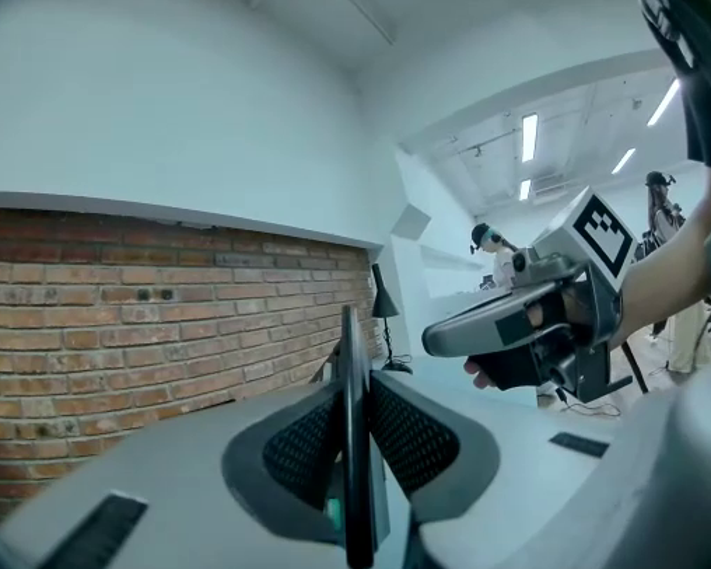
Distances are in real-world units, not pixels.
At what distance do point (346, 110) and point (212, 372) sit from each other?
168.8cm

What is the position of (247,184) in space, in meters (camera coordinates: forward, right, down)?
(0.621, -0.368, -0.335)

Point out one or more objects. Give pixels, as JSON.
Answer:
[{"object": "calculator", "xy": [354, 456]}]

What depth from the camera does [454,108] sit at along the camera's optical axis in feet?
3.253

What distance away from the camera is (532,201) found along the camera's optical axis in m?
4.344

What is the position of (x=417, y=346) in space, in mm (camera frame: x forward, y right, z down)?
(1212, 371, 376)

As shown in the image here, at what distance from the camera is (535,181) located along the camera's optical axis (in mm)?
3759

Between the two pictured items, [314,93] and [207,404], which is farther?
[314,93]

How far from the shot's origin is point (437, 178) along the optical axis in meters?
3.044

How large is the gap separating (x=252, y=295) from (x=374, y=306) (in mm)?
479

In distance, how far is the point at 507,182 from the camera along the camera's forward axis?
3800 mm

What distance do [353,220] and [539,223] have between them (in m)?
5.934

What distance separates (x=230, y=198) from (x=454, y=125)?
1421 mm

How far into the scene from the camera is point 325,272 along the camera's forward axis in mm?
1019

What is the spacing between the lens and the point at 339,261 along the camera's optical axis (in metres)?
1.109

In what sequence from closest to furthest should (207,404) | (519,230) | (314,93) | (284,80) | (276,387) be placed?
(207,404) → (276,387) → (284,80) → (314,93) → (519,230)

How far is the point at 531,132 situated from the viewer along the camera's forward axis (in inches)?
80.14

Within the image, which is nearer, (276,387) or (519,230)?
(276,387)
